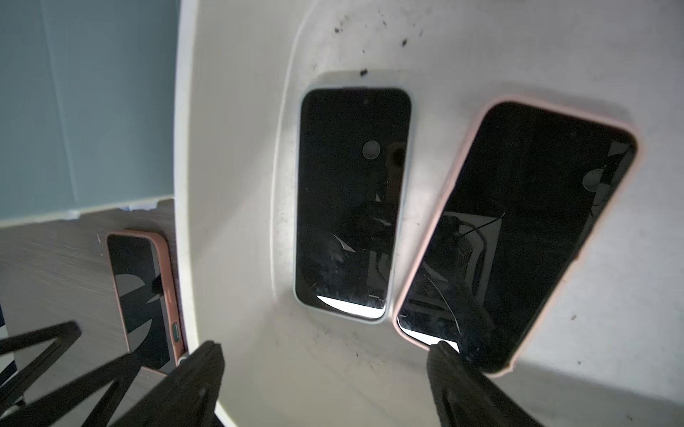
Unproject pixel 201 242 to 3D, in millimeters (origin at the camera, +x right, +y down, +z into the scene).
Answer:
(-70, 14, 127)

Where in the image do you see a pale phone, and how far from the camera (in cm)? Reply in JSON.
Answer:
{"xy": [351, 199], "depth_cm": 16.3}

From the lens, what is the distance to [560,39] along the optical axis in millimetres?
118

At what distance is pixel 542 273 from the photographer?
13.9 centimetres

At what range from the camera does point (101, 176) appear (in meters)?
0.103

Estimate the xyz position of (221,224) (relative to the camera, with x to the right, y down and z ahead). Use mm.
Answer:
(-65, 6, 138)

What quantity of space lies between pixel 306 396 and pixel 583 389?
0.173 metres

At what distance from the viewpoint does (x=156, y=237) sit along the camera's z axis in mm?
241

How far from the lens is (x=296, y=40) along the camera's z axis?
14.5 cm

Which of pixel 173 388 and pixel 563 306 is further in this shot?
pixel 563 306

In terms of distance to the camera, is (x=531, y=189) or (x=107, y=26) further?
(x=531, y=189)

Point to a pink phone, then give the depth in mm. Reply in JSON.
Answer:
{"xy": [518, 228], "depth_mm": 137}

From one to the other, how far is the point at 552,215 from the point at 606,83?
2.47 inches

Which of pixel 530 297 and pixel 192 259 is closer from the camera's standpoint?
pixel 192 259

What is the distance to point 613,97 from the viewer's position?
11.6 cm

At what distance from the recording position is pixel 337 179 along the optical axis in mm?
164

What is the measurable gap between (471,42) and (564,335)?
6.60 inches

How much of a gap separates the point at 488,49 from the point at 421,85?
3.6 cm

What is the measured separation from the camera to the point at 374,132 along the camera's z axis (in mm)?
150
